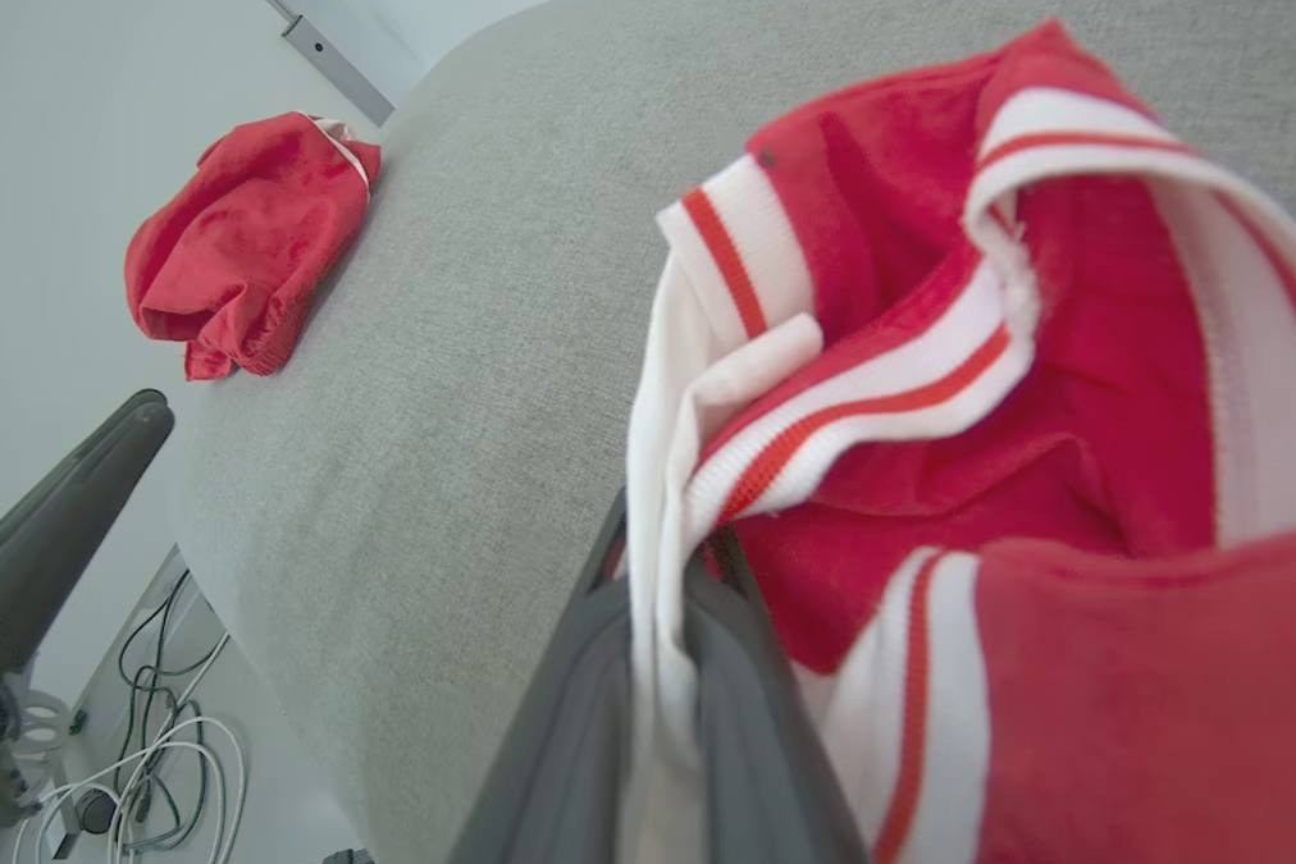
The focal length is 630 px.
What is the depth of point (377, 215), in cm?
38.5
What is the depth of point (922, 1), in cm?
22.1
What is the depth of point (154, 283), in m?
0.361
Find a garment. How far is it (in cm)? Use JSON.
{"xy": [234, 252], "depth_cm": 35.3}
